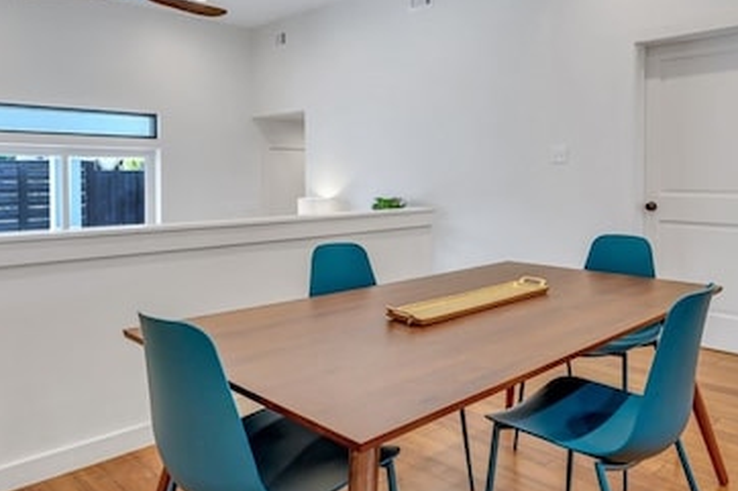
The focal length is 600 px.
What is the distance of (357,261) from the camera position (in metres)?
2.53

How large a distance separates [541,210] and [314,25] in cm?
330

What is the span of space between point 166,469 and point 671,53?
12.3 feet

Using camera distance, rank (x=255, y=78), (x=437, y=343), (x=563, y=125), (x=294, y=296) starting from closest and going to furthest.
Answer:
(x=437, y=343)
(x=294, y=296)
(x=563, y=125)
(x=255, y=78)

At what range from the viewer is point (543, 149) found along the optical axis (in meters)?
4.29

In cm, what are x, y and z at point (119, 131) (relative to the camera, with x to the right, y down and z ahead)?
(-257, -121, 621)

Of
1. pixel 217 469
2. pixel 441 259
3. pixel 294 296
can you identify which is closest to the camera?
pixel 217 469

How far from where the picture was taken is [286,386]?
1.31 meters

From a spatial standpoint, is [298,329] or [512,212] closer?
[298,329]

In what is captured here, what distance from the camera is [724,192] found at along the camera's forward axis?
357cm

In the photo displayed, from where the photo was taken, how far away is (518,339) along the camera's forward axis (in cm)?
160

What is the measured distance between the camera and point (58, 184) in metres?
6.04

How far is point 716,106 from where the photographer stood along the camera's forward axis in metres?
3.55

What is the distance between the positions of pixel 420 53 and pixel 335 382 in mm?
4286

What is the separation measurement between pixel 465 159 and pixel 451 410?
3.88 meters

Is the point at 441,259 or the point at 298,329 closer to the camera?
the point at 298,329

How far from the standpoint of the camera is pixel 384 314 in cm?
190

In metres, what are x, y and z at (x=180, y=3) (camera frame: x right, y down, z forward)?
(-1.34, -1.75, 4.18)

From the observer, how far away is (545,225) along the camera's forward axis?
171 inches

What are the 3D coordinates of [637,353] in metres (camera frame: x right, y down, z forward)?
(1.70, 0.67, 3.77)

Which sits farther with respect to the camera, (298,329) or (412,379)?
(298,329)

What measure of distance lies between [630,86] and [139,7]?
4.89 m

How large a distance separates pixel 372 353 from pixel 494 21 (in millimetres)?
3742
